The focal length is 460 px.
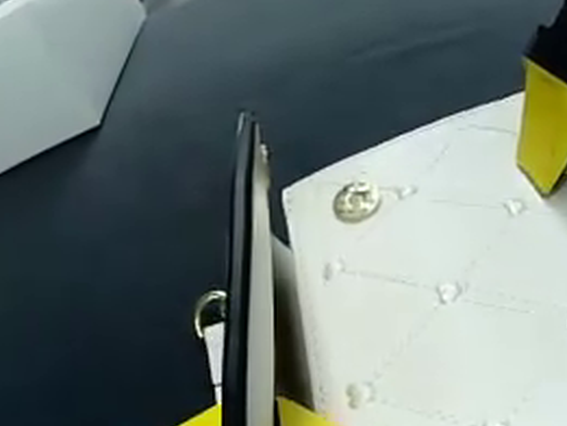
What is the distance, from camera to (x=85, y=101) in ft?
1.378

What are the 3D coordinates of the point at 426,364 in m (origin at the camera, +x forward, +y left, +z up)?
(0.127, -0.043, -0.044)

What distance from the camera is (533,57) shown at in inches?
5.39

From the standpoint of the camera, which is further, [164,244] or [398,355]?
[164,244]

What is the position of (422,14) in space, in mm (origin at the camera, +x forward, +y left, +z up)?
(414, -140, 198)

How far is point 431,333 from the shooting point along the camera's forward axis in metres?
0.134

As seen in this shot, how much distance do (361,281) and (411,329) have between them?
0.085ft

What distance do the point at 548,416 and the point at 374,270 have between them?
7.7 cm

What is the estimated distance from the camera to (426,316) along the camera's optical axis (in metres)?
0.138

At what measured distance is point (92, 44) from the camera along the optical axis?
18.09 inches

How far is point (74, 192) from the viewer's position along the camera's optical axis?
1.174 feet

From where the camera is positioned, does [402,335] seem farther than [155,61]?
No

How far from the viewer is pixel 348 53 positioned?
0.389 meters

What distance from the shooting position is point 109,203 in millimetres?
329

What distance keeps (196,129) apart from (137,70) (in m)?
0.218

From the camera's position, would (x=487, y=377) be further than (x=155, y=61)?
No

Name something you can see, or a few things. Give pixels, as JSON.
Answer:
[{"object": "gold stud", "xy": [359, 201]}]

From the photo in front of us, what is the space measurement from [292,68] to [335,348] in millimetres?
309
